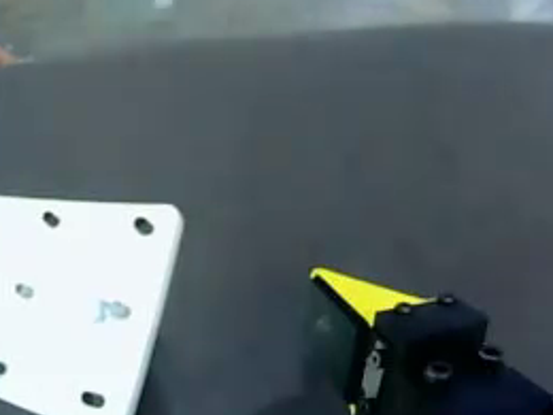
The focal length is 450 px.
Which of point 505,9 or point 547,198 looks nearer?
point 547,198

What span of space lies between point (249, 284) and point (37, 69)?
353mm

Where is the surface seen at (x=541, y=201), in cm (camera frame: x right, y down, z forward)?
(17.3, 0.5, 25.5)

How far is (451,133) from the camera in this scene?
295mm

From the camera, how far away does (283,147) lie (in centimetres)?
31.8

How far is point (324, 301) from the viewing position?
10.2cm

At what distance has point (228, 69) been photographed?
370 mm

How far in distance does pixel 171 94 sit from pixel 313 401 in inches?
10.57

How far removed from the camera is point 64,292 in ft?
0.92

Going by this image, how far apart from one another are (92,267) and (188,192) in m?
0.09

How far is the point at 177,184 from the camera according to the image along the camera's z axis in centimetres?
31.9

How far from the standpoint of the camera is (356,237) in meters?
0.27

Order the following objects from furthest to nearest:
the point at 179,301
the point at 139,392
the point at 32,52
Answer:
the point at 32,52 > the point at 179,301 > the point at 139,392

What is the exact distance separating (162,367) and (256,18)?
1.45 m

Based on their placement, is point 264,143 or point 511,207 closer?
point 511,207

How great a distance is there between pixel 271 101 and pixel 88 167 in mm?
157

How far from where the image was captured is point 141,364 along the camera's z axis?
250 mm

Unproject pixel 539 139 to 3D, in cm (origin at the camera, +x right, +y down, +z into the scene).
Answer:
(18.7, -3.6, 27.6)

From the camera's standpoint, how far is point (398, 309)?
0.09 m

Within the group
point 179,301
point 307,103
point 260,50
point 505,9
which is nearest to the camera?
point 179,301

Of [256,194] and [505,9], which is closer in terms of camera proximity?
[256,194]

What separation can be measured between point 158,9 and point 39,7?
2.657ft

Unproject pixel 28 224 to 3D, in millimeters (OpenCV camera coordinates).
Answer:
(-191, 19, 317)
